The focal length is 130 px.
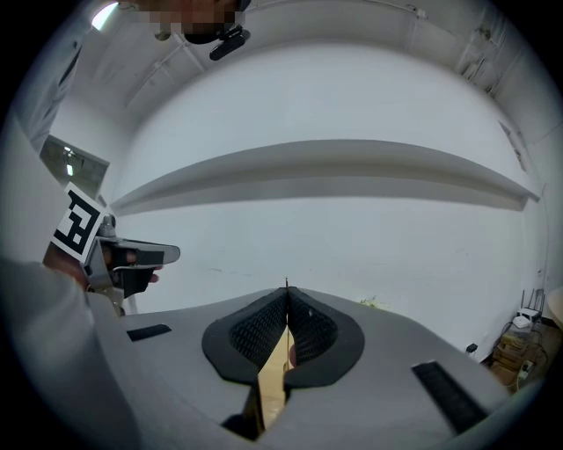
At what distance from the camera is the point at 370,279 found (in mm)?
435

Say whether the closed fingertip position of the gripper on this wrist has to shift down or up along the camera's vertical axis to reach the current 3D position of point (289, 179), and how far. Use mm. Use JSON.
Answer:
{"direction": "up", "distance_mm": 244}

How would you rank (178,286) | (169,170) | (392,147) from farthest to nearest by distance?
(178,286) → (169,170) → (392,147)

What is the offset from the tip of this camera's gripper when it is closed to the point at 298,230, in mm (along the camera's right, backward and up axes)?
(72, -423, 22)

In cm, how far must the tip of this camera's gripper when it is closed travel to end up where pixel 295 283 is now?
43.8

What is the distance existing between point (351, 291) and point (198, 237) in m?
0.763

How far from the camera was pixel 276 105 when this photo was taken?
1.385 ft

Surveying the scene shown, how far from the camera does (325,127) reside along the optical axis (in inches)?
14.72

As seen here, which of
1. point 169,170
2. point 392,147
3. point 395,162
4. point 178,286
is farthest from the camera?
point 178,286

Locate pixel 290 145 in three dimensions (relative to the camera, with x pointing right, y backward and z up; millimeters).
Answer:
(28, -418, 267)

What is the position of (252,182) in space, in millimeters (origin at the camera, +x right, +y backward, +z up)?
(-141, -608, 194)

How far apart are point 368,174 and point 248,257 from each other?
630mm

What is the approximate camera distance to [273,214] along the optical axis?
56.3 cm

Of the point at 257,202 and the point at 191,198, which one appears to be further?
the point at 191,198

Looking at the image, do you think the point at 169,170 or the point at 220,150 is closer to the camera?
the point at 220,150

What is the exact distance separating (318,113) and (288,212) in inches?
15.48

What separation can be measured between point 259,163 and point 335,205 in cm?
36.4

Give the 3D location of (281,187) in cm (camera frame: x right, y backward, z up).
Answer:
(-0.3, -57.1, 15.6)

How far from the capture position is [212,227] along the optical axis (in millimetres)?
627

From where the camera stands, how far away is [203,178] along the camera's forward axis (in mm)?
673

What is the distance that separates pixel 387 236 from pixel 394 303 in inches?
10.88

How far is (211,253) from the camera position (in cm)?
60.6

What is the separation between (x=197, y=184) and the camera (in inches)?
27.47

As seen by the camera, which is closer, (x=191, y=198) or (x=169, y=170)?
(x=169, y=170)

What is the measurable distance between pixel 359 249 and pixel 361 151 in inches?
14.42

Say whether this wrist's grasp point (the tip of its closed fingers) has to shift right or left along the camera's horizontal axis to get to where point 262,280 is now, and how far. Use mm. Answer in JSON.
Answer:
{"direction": "left", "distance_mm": 77}

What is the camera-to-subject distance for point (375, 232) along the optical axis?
18.02 inches
